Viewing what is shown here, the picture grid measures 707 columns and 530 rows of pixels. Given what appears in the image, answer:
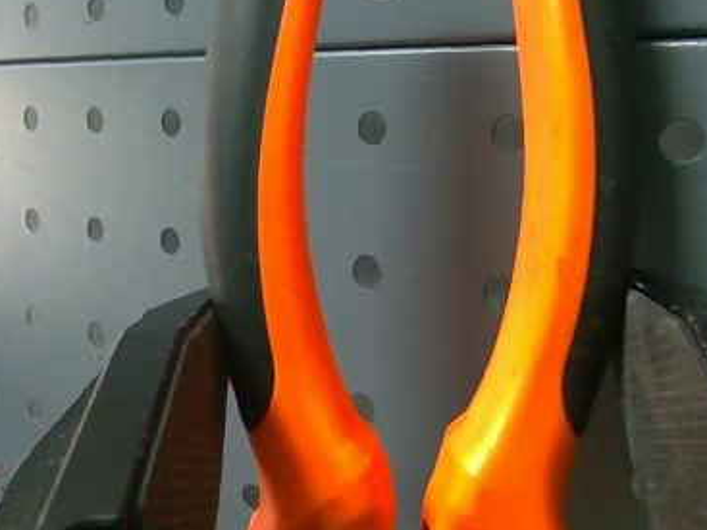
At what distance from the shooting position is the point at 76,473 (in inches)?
2.54

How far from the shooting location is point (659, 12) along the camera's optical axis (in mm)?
99

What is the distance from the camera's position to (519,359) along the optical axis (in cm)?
8.7

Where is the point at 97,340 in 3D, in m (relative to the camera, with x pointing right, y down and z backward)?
(-0.059, 0.017, -0.175)

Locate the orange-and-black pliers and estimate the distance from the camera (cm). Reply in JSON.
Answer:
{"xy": [291, 162], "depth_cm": 8.7}

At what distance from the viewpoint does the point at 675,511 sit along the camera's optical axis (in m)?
0.080

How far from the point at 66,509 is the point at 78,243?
122 millimetres

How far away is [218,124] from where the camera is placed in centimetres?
8.5

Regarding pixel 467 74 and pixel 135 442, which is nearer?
pixel 135 442

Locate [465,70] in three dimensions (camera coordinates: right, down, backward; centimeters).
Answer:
(1.7, -3.0, -11.7)

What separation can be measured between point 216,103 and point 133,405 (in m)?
0.034

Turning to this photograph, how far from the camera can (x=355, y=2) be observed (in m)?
0.126

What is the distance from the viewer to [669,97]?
10.0cm

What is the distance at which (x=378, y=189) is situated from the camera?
129 millimetres

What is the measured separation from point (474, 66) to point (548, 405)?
5.6 cm

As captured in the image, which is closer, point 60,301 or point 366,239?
point 366,239

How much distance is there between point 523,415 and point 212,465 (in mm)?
35

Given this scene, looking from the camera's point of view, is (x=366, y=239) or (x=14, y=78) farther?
(x=14, y=78)
